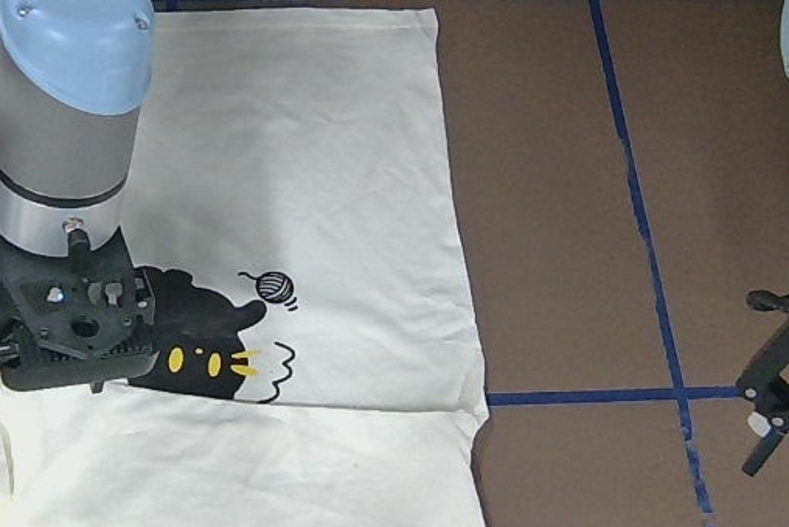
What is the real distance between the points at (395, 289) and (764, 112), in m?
0.394
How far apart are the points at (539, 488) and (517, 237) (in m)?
0.218
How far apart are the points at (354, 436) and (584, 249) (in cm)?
26.6
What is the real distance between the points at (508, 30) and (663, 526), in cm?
46.7
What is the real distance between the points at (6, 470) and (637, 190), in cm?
57.9
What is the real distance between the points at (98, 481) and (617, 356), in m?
0.426
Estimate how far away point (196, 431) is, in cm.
81.9
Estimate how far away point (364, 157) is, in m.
0.930
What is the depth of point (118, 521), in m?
0.788
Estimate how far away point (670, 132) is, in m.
0.966
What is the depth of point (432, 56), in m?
0.978
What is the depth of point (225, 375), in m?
0.843
